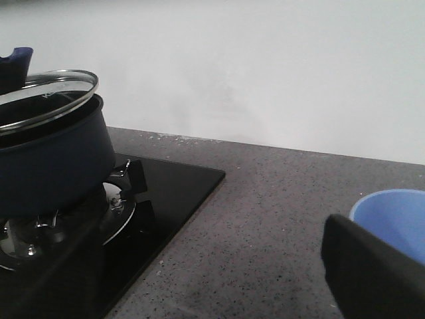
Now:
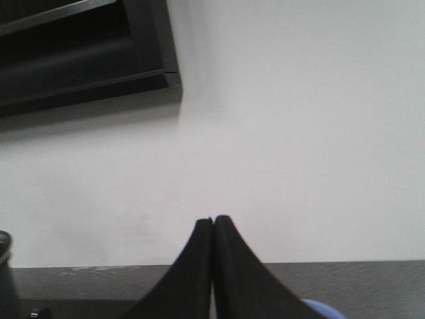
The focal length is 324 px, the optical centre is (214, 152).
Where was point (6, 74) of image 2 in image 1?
out of view
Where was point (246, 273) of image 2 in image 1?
on the gripper
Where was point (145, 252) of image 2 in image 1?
[228, 128]
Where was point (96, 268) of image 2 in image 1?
[181, 136]
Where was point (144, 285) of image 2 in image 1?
[225, 158]
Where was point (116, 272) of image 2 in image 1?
[198, 143]
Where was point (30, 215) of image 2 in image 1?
[120, 78]
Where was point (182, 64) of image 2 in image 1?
out of view
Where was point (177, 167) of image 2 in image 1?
[274, 36]
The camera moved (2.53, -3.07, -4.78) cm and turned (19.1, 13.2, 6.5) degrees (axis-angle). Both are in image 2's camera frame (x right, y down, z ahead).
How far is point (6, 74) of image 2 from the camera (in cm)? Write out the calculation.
In image 1: out of view, so can't triangulate
Estimated depth ~ 54.6 cm
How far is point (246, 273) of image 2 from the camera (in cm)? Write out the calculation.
In image 1: it moves with the camera, so can't triangulate
Estimated depth ~ 7.7 cm
